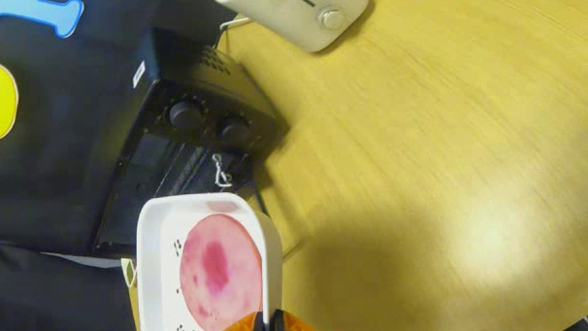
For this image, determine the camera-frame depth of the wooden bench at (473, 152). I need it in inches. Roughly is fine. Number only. 9
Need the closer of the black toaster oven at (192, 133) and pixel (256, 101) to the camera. black toaster oven at (192, 133)
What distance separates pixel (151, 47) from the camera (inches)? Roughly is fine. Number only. 14
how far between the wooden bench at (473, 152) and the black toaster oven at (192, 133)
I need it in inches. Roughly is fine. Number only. 11
